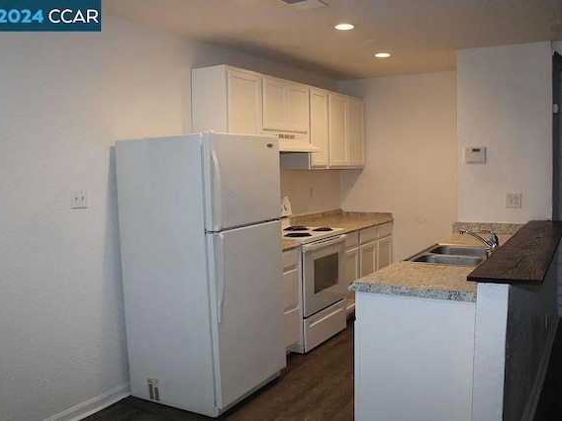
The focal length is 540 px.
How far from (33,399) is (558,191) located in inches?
172

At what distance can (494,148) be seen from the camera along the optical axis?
4291mm

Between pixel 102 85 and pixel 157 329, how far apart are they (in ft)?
4.87

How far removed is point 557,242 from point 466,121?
5.01ft

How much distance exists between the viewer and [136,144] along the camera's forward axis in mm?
3191

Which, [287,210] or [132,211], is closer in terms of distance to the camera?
[132,211]

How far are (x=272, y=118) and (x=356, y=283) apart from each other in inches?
80.3

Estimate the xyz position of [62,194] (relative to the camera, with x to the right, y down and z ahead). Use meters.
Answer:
(-1.21, -0.09, 3.03)

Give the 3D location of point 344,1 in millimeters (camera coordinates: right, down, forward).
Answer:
(354, -1161, 3013)

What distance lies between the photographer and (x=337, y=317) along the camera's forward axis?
460 centimetres

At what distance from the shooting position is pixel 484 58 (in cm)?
428

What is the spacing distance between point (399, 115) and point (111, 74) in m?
3.25

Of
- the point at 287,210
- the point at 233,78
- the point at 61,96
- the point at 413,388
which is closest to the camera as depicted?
the point at 413,388

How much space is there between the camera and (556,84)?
14.6ft

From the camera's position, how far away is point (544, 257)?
8.49 feet

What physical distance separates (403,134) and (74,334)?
381 cm

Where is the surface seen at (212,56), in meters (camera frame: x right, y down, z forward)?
(-0.51, -1.15, 4.07)

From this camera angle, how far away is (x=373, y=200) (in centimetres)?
586

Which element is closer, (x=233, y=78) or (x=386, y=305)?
(x=386, y=305)

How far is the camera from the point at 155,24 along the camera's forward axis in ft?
11.3

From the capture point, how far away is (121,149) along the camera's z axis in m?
3.26

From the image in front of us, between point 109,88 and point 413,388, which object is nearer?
point 413,388

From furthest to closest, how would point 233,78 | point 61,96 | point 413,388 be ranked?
point 233,78
point 61,96
point 413,388
